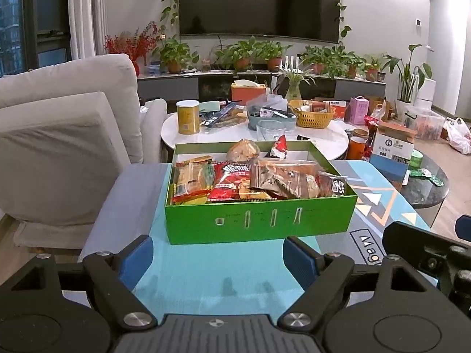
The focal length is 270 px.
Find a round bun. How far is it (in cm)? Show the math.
Location: (245, 151)
Opposite edges: (228, 150), (259, 152)
Span in pixels = √((259 − 228)² + (152 − 150)²) = 31 px
Actual span ≈ 5.4 cm
Depth = focal length × actual span ÷ span in pixels = 270 × 5.4 ÷ 31 = 47.0 cm
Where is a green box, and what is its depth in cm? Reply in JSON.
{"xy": [259, 218], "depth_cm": 36.7}
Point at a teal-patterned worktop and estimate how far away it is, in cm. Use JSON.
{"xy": [216, 274], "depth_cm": 33.5}
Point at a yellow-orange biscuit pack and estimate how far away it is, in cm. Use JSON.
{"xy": [188, 180], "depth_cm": 41.1}
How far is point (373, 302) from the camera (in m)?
0.060
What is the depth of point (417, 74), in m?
2.277
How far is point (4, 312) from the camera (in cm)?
5.0
